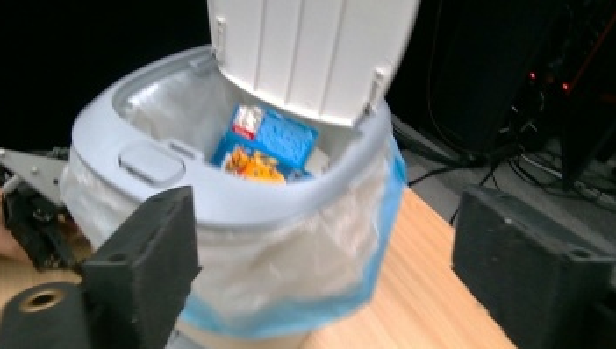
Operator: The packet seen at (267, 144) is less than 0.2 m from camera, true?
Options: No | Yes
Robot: No
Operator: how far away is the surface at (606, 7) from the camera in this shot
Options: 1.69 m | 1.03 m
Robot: 1.69 m
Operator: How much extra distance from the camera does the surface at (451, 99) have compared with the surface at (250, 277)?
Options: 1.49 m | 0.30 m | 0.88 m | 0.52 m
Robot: 1.49 m
